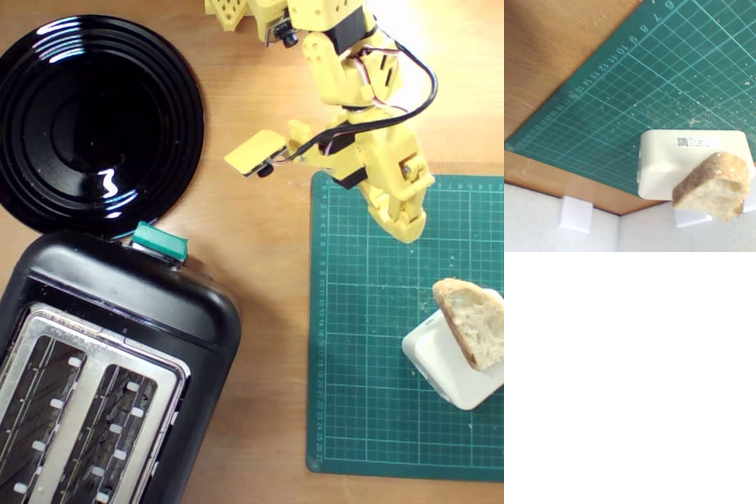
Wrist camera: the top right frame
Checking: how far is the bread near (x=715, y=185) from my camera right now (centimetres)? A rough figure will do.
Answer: 30cm
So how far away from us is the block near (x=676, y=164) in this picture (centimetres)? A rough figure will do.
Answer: 32cm
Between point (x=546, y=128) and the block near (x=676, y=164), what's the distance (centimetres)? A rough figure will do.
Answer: 18cm
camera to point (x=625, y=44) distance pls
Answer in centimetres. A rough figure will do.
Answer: 24cm
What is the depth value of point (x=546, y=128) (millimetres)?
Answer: 348mm
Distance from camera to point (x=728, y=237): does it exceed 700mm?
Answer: no
